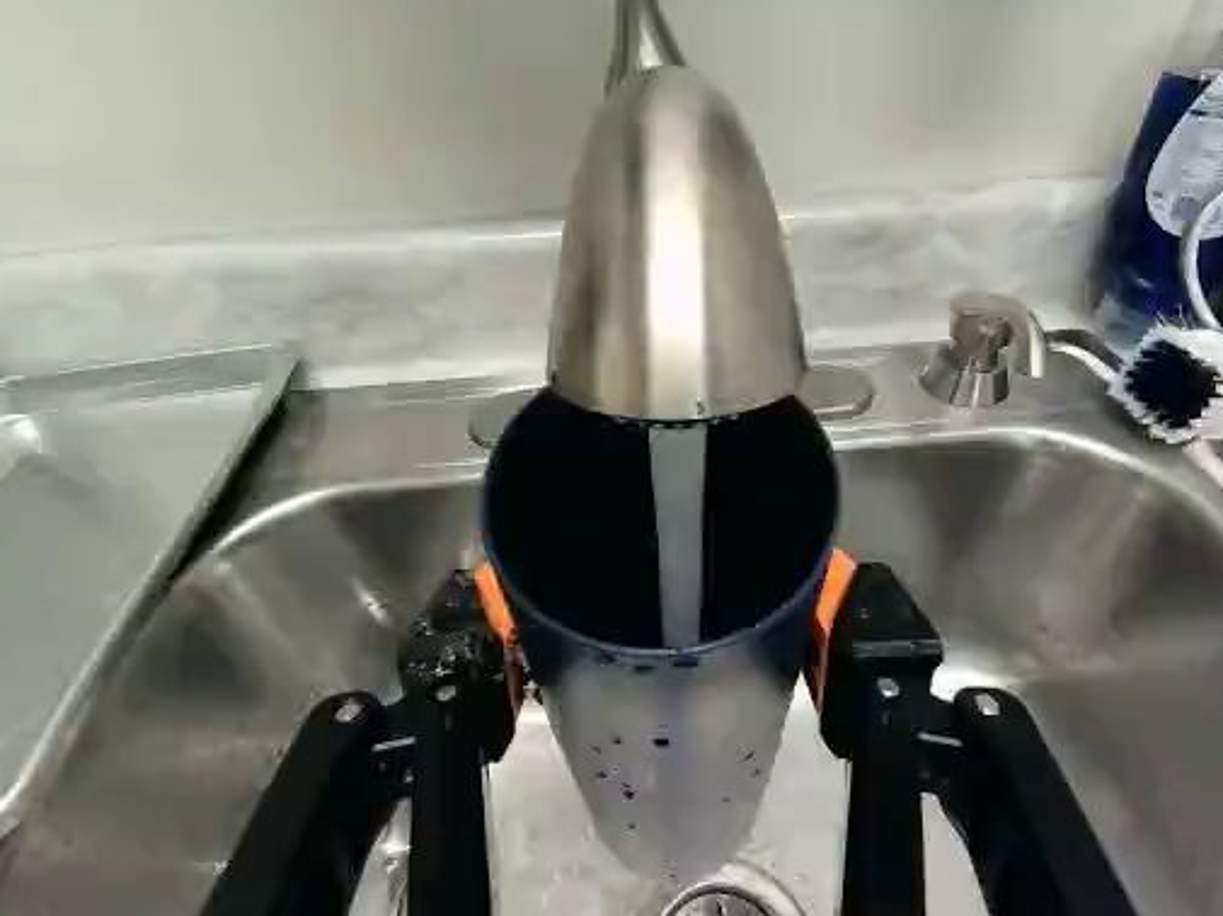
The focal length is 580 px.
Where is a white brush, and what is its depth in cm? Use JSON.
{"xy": [1219, 386], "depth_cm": 31.1}
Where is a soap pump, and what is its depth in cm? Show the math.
Location: (979, 347)
Edges: (966, 407), (1015, 299)
Size in the image = √((1015 − 966)² + (407 − 299)²) = 119 px
Physical size ≈ 7.2 cm
Depth = focal length × physical size / size in the image = 580 × 7.2 / 119 = 35.1 cm
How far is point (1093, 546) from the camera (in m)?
0.359
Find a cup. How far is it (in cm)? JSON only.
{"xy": [664, 757], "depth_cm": 12.2}
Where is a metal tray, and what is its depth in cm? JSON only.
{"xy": [49, 560], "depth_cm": 30.8}
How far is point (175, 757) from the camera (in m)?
0.261
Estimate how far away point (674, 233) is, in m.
0.107
